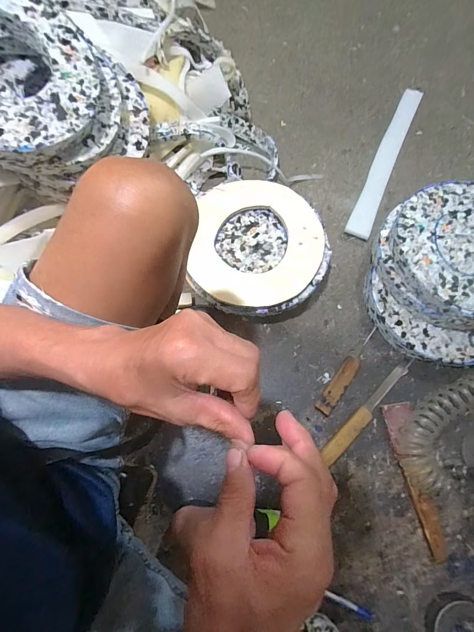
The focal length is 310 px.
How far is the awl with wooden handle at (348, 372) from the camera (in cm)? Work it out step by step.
Edges: (375, 326), (320, 412)
Actual span: about 21.4 cm
Span in pixels = sqrt((375 - 320)^2 + (412 - 326)^2) = 102 px
Distance = focal length * actual span / span in pixels = 310 * 21.4 / 102 = 65.0 cm
